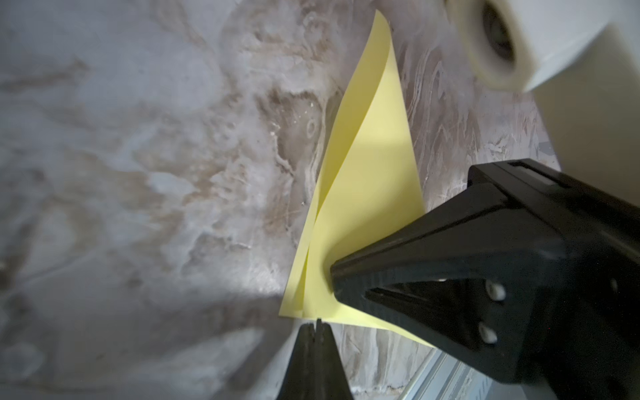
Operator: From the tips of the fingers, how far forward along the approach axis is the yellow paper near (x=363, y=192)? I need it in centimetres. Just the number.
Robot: 4.3
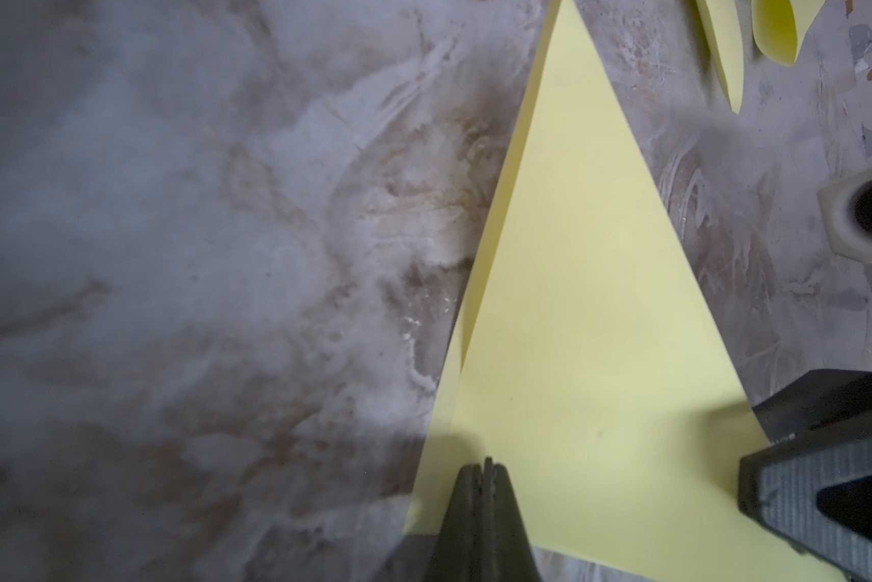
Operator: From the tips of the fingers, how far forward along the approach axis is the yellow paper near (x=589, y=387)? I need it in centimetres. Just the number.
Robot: 2.2
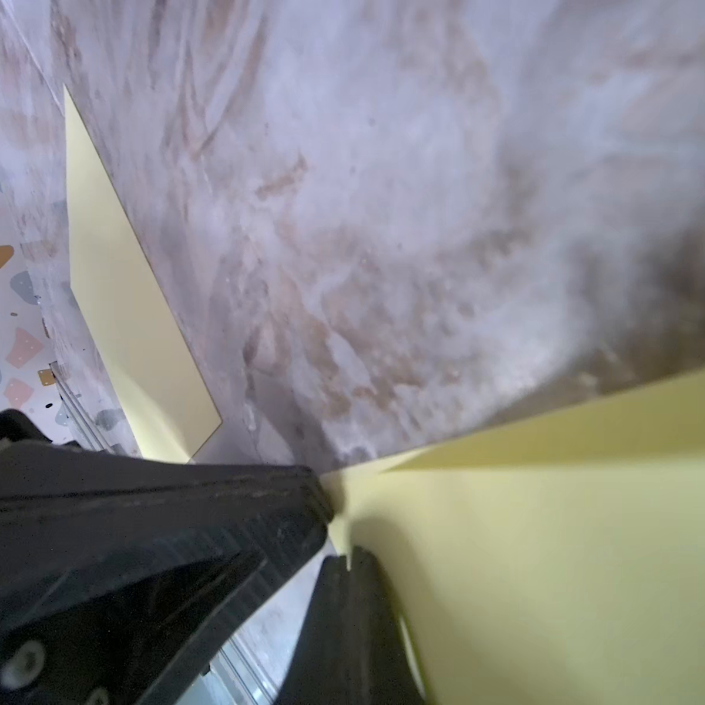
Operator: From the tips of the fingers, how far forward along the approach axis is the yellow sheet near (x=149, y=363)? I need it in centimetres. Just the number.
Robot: 9.8
